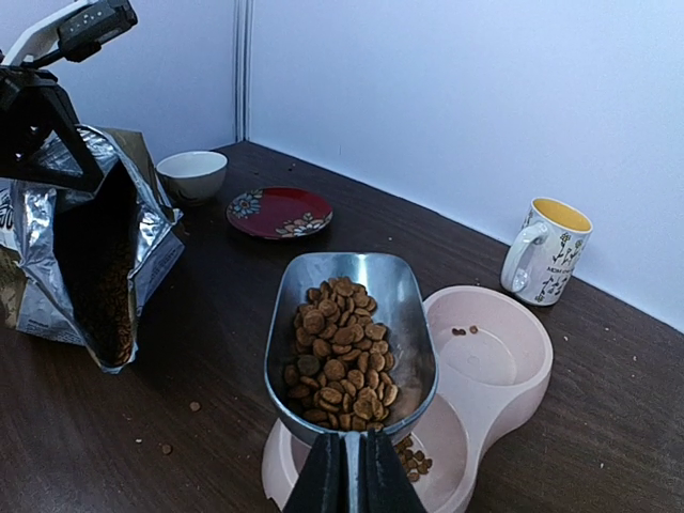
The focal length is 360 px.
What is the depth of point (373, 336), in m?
0.147
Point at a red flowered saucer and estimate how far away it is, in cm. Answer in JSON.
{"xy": [271, 213], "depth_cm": 53.8}
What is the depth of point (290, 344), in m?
0.137
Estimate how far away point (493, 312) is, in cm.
36.2
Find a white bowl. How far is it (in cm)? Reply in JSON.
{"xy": [186, 186], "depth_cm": 50.0}
